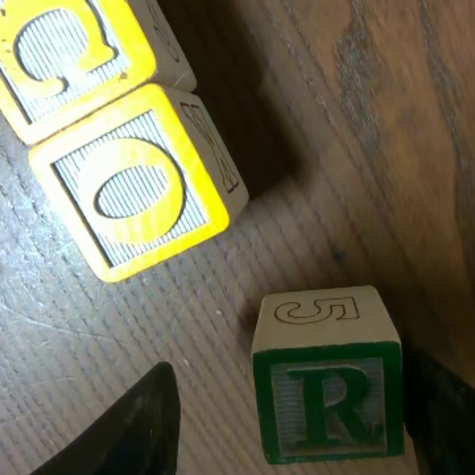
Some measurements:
Please state the horizontal and vertical adjustment that aligns the gripper's axis with the yellow block seen at [63, 53]. I need it in centimetres.
Left by 4 cm / up by 7 cm.

